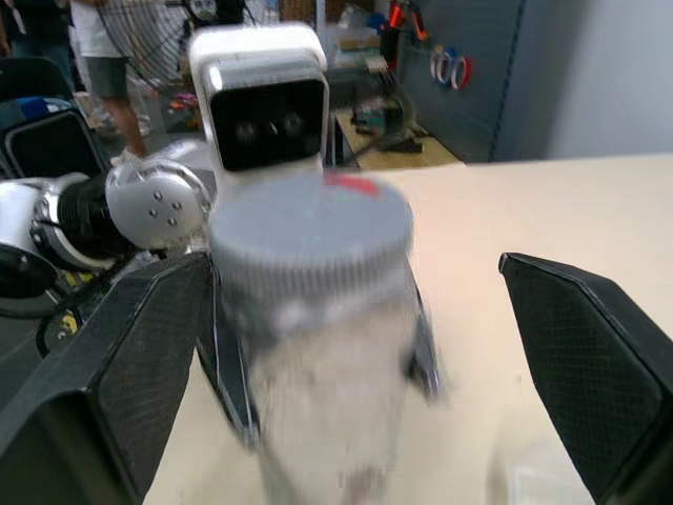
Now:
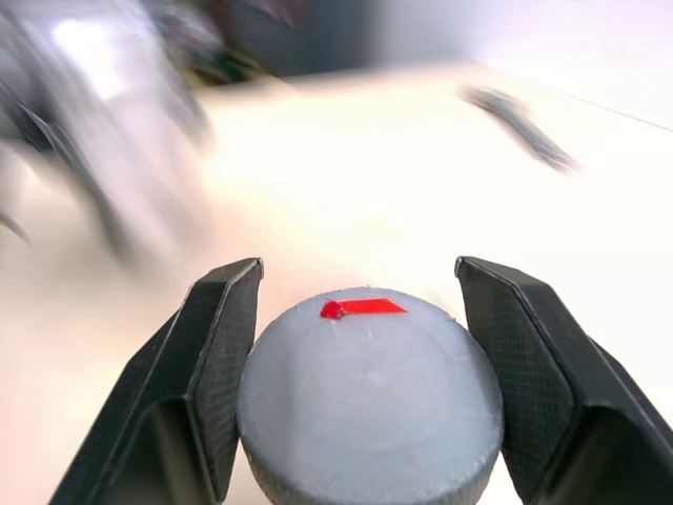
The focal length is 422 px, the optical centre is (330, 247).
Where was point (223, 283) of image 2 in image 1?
on the gripper
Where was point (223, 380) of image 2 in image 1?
on the gripper
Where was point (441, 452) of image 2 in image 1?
moved
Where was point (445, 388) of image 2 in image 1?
moved
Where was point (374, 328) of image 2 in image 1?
moved
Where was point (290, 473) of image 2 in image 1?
moved
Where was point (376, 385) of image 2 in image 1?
moved
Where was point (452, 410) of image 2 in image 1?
moved
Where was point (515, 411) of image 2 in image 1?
on the gripper
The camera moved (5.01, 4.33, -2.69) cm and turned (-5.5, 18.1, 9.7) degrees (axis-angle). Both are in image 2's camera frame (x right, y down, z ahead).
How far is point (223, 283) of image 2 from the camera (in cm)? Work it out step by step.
Match in image 1: it moves with the camera, so can't triangulate
Estimated depth ≈ 7.6 cm
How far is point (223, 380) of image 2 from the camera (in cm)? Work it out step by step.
Match in image 1: it moves with the camera, so can't triangulate
Estimated depth ≈ 6.8 cm
